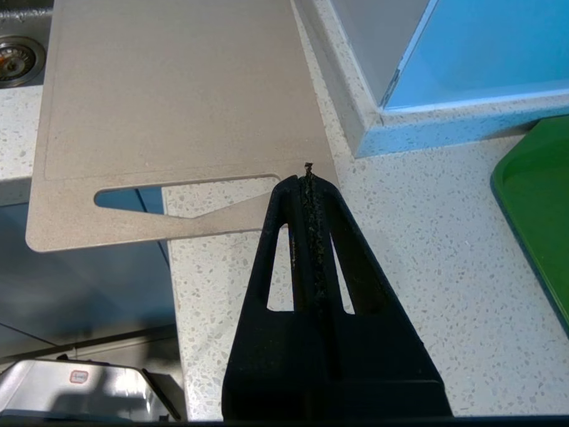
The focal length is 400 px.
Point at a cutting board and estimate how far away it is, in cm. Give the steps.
Pixel: (179, 100)
Opposite edges: (41, 113), (319, 113)
Size in pixels = 319 − 41 = 278 px
True size ≈ 23.4 cm
Distance from the camera = focal length × true size ÷ size in pixels = 400 × 23.4 ÷ 278 = 33.7 cm
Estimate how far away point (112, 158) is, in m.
0.32
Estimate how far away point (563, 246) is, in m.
0.31
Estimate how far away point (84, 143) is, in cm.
32.1
